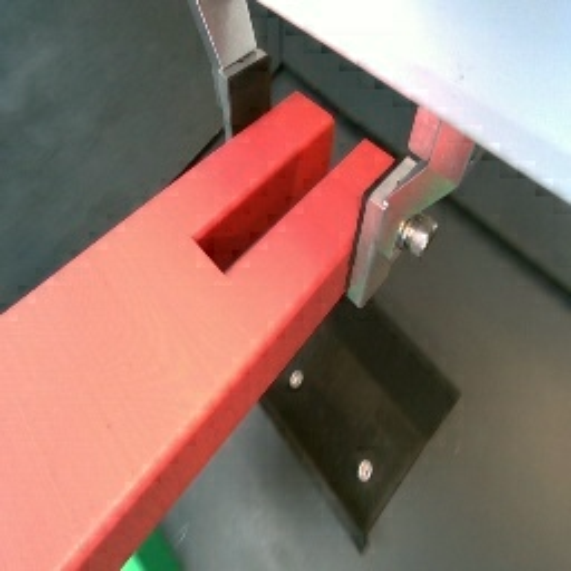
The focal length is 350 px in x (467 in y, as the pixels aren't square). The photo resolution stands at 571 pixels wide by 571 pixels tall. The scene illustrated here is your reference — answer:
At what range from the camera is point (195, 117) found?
0.40 metres

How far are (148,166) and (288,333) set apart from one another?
12.91 inches

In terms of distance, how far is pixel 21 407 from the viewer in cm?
8.9

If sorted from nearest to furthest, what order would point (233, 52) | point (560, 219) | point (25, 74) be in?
point (233, 52), point (560, 219), point (25, 74)

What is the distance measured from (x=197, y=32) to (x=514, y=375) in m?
0.40

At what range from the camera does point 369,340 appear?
28.3 cm

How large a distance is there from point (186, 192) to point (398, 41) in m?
0.09

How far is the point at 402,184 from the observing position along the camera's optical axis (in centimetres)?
10.9

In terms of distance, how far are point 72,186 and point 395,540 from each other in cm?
38.8

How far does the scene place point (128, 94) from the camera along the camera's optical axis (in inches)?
14.49

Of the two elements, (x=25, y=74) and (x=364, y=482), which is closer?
(x=364, y=482)

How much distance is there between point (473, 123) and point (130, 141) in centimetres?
38.0

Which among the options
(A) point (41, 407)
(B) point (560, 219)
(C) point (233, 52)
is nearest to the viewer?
(A) point (41, 407)

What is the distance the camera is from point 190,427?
0.09 metres

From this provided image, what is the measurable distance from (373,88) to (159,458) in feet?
1.16

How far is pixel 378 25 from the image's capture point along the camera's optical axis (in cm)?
7.2

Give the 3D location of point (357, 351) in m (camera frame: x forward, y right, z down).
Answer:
(0.292, 0.066, 0.040)

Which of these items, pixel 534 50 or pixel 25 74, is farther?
pixel 25 74

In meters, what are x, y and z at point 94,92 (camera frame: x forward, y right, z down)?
(0.357, -0.190, -0.151)

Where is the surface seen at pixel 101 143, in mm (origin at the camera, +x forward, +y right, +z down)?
(366, -187, -114)

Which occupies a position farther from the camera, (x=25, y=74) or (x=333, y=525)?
(x=25, y=74)

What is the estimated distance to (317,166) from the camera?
0.17m

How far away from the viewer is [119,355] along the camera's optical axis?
0.10m
